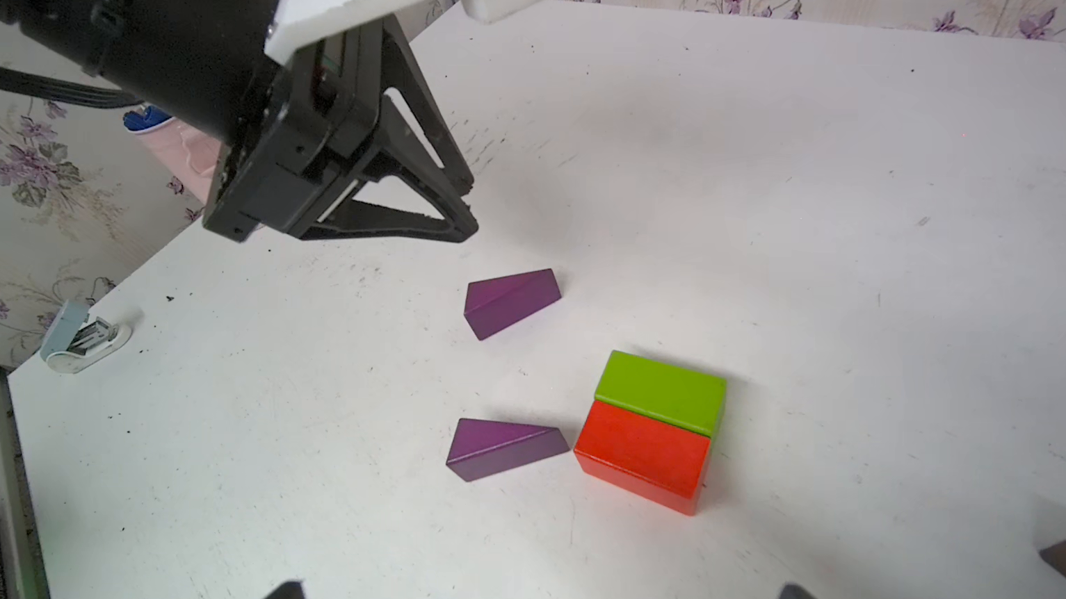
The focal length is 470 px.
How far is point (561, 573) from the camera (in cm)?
23.3
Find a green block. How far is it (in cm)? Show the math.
Location: (665, 392)
Edge pixels: (604, 371), (721, 409)
Apparent span = sqrt((721 - 604)^2 + (409 - 371)^2) = 123 px
Actual span: about 6.0 cm
Distance from the camera = focal length * actual span / apparent span = 470 * 6.0 / 123 = 22.9 cm
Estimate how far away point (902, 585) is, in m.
0.194
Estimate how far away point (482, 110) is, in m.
0.493
